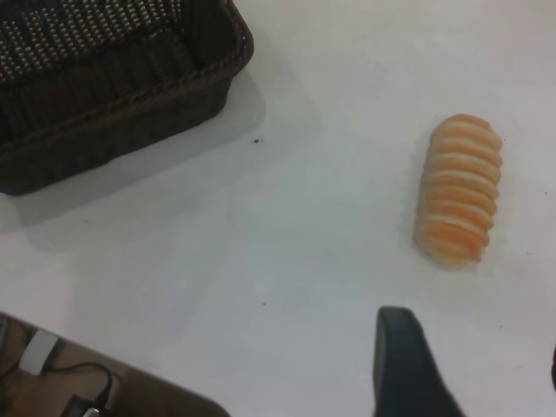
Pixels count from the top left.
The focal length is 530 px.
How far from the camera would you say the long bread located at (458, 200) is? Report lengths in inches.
From the viewpoint of this photo, the long bread located at (458, 200) is 17.2 in away.

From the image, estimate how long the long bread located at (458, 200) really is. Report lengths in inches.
The longest measurement of the long bread located at (458, 200) is around 5.6 in.

